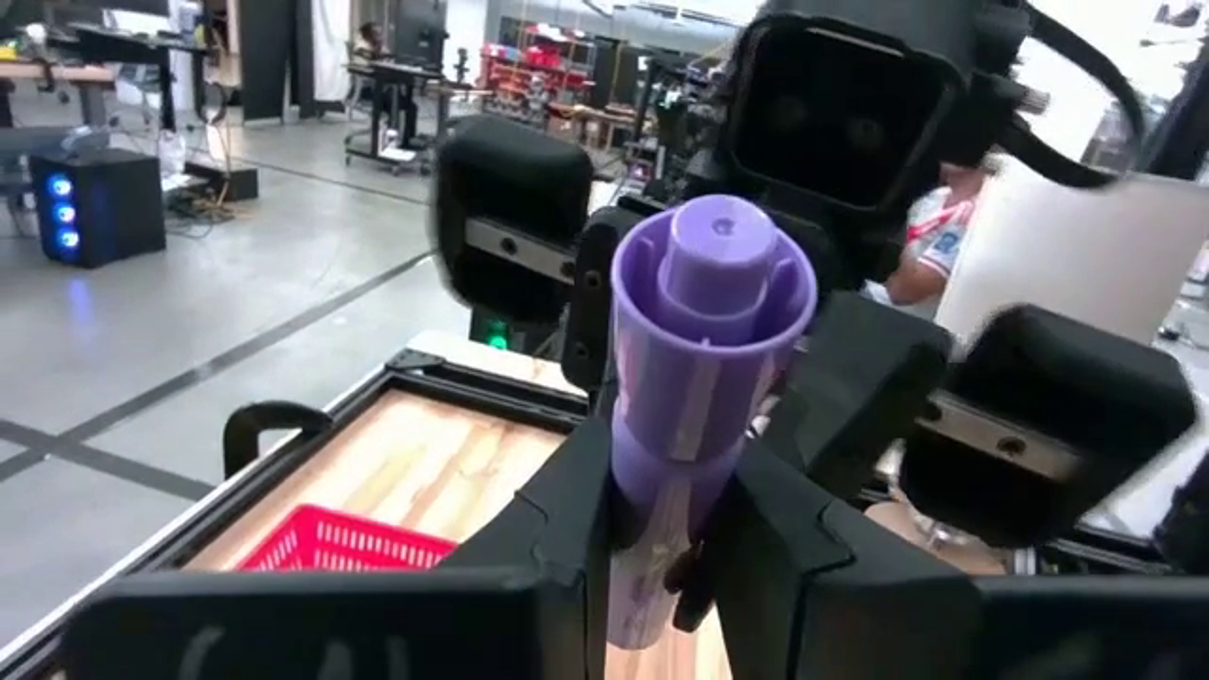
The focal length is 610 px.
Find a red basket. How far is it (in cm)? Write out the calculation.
Pixel: (325, 541)
Endpoints: (269, 537), (447, 540)
Span in pixels = sqrt((447 - 269)^2 + (540 - 537)^2) = 178 px
Physical span ≈ 13.1 cm
Depth = focal length * physical span / span in pixels = 610 * 13.1 / 178 = 44.9 cm
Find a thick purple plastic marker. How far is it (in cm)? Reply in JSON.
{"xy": [715, 295], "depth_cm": 5.3}
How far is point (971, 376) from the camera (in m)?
0.16
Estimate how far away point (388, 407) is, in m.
0.74
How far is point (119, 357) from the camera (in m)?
2.25
